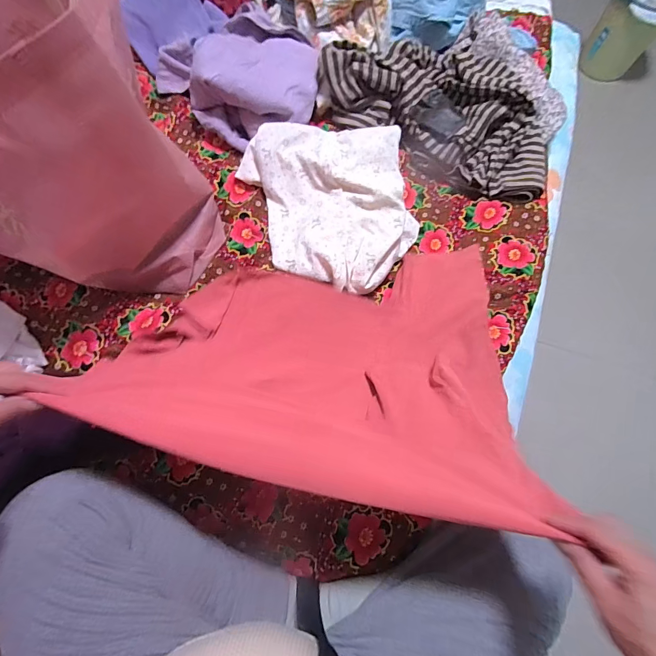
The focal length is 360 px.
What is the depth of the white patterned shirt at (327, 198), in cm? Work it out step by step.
Opposite edges: (235, 177), (403, 177)
True size ≈ 29.4 cm
Size in the image = 403 − 235 = 168 px
Depth = focal length × true size ÷ size in the image = 360 × 29.4 ÷ 168 = 63.0 cm
